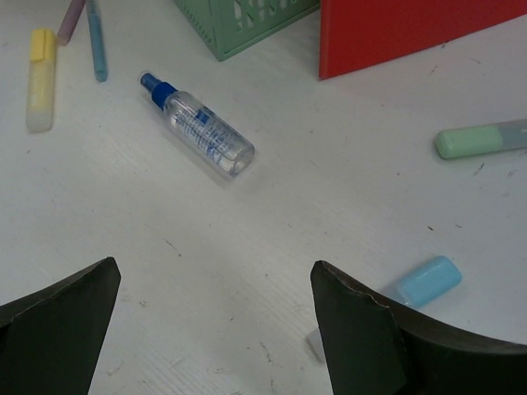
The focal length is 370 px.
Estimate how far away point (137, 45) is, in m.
0.374
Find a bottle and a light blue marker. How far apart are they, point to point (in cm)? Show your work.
Bottle: pixel (202, 128), depth ≈ 30.8 cm
Light blue marker: pixel (425, 281), depth ≈ 25.8 cm
Offset across the image ≈ 20.4 cm
Depth offset = 30.8 − 25.8 = 5.0 cm
Distance = √(offset across the image² + depth offset²) = √(20.4² + 5.0²) = 21.0 cm
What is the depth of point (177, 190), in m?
0.317
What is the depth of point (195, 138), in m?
0.313
